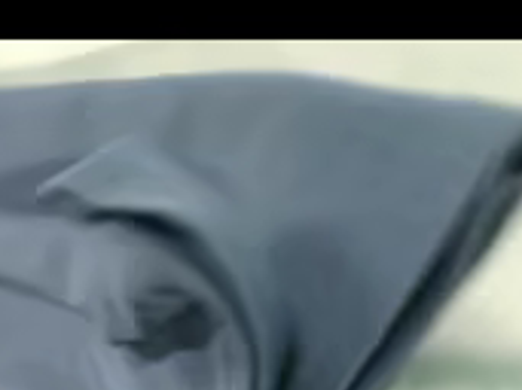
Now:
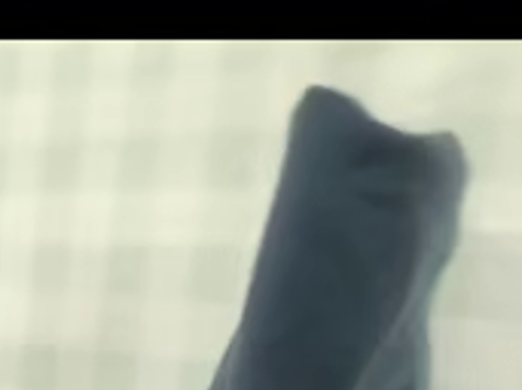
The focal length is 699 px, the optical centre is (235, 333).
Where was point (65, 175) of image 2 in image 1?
out of view
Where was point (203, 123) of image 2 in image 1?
out of view
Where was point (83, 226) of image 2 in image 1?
out of view
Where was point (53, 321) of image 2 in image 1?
out of view
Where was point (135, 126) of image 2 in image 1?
out of view
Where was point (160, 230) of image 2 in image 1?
out of view
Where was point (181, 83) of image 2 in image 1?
out of view
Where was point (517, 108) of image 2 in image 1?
out of view
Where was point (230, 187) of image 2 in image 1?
out of view
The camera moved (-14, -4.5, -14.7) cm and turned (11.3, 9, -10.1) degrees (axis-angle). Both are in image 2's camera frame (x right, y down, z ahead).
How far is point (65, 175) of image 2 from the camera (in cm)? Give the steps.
Match in image 1: out of view, so can't triangulate
Depth by eye ≈ 54.8 cm
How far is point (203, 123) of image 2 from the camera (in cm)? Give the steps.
Match in image 1: out of view, so can't triangulate
Depth by eye ≈ 48.7 cm
